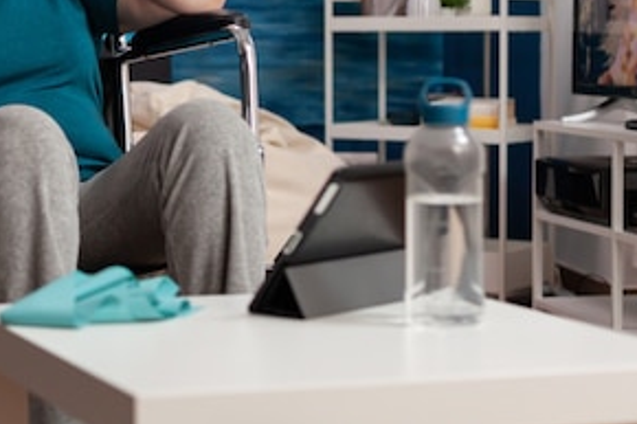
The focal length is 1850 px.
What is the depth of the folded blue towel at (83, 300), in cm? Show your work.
Opposite edges: (0, 317), (190, 302)
Actual span ≈ 16.9 cm
Span in the image = √((190 − 0)² + (317 − 302)²) = 191 px
Distance = focal length × actual span ÷ span in the image = 1850 × 16.9 ÷ 191 = 163.7 cm
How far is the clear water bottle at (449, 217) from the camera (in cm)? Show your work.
Opposite edges: (445, 78), (443, 324)
Actual span ≈ 21.4 cm
Span in the image = √((445 − 443)² + (324 − 78)²) = 246 px
Distance = focal length × actual span ÷ span in the image = 1850 × 21.4 ÷ 246 = 160.9 cm
